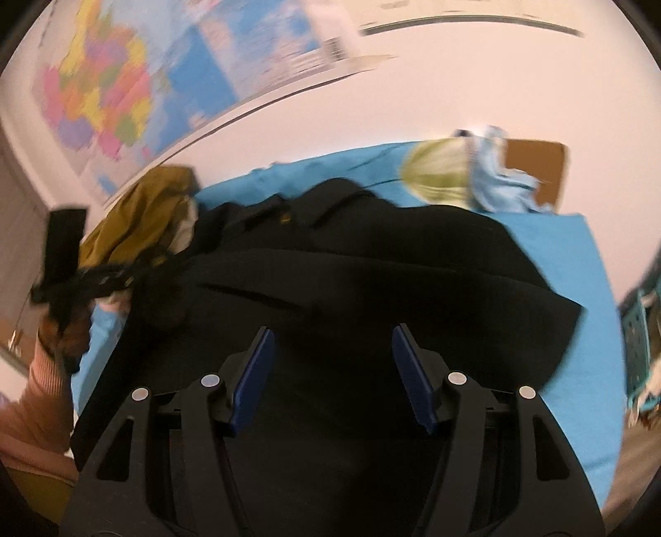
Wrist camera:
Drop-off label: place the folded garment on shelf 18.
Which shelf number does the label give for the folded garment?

The label gives shelf 18.

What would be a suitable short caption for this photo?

A dark garment is spread over a bright surface below a colourful wall map, with a gripper in the foreground.

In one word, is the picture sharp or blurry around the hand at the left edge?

Blurry

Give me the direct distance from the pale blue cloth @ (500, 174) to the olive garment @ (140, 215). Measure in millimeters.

502 mm

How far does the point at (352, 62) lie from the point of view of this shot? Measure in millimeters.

211 mm

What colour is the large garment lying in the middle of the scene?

The large garment is black.

